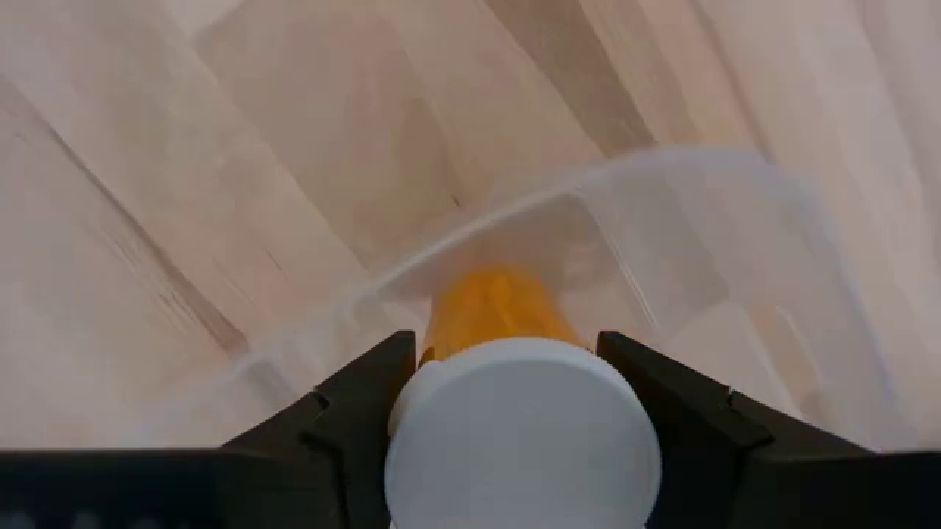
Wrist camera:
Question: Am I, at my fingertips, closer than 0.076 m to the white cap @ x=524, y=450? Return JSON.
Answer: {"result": true}

